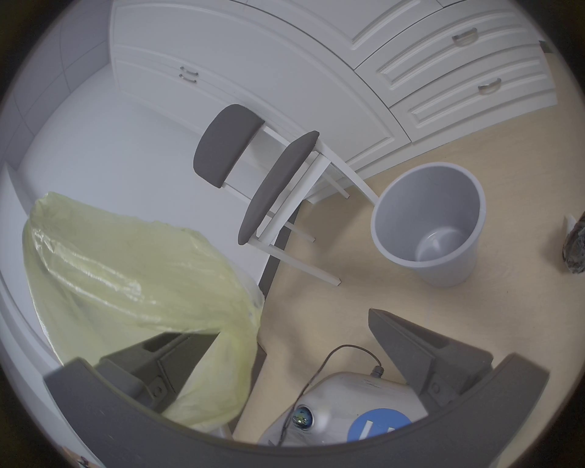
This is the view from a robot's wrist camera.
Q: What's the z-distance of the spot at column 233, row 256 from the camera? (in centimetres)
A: 104.1 cm
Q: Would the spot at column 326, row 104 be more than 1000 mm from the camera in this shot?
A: no
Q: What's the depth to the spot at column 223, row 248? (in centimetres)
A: 101.5 cm
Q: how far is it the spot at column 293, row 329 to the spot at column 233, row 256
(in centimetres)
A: 61.6 cm
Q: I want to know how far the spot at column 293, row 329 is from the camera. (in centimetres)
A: 71.2 cm
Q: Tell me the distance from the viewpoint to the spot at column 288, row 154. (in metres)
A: 0.467 m
